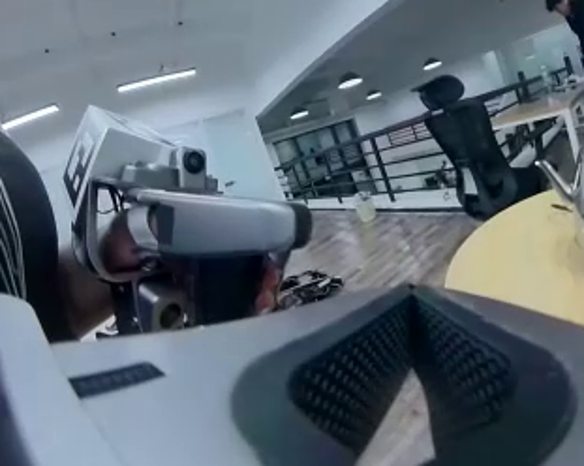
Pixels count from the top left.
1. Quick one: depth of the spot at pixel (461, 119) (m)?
About 1.10 meters from the camera.
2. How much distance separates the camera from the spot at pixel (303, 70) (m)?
The camera is 3.57 meters from the spot at pixel (303, 70).
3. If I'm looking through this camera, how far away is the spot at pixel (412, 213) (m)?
Close to 2.93 meters.
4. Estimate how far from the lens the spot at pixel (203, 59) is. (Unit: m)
Depth: 4.94 meters.
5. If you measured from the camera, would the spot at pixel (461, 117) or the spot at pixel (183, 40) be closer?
That's the spot at pixel (461, 117).
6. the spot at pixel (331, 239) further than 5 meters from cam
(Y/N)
N.
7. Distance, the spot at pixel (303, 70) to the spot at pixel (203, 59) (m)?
They're about 2.48 meters apart.
